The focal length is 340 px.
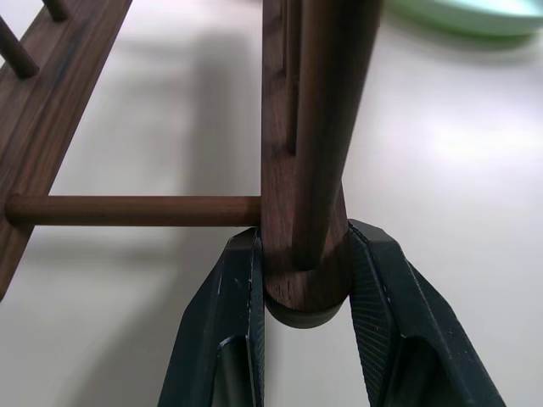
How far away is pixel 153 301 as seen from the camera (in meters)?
0.113

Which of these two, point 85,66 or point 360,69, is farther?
point 85,66

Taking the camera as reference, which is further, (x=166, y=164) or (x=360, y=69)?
(x=166, y=164)

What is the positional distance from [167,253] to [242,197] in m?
0.042

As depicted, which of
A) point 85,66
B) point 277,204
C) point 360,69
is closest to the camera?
point 360,69

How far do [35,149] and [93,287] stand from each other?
0.174 ft

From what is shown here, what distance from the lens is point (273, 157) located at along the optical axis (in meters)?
0.099

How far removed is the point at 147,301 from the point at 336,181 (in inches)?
3.25

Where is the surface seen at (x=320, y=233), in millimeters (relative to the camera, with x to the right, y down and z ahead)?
(11, 6, 73)

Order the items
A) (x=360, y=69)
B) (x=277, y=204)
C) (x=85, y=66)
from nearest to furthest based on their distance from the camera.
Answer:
(x=360, y=69) < (x=277, y=204) < (x=85, y=66)

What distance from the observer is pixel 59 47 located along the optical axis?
0.136 meters

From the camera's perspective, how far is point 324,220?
0.228 feet

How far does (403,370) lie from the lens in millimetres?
62

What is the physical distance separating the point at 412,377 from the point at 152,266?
0.296 feet

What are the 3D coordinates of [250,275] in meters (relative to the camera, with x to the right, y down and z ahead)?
(-0.004, 0.015, 0.071)

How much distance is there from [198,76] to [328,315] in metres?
0.156

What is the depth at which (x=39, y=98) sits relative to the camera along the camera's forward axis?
0.124m

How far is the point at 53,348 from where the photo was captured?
0.102m

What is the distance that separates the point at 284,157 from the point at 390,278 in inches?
1.82

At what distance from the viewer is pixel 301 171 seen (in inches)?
2.39

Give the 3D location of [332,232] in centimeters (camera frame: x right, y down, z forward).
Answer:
(1.6, 0.7, 8.6)

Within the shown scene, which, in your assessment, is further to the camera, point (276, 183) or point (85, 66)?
point (85, 66)

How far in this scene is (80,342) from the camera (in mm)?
104
